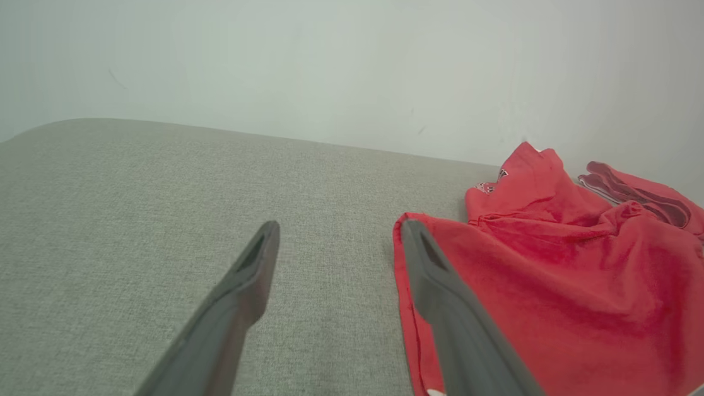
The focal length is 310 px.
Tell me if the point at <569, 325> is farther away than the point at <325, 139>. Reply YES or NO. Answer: NO
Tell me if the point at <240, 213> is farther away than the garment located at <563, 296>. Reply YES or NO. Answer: YES
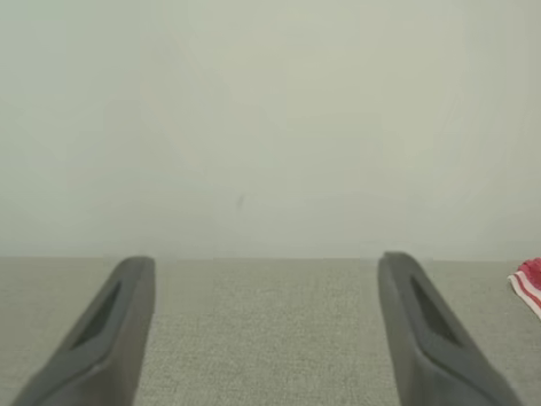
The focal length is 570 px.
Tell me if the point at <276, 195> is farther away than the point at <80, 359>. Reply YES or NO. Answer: YES
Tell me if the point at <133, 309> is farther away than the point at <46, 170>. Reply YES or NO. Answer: NO
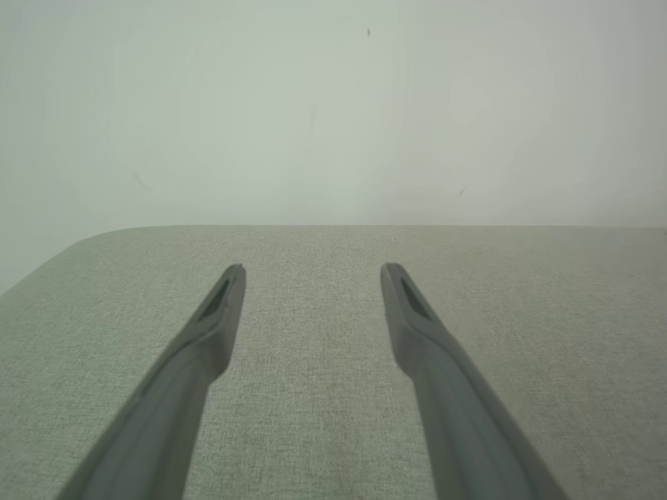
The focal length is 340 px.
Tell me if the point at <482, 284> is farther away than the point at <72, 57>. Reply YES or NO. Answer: NO
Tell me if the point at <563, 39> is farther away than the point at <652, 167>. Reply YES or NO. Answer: NO
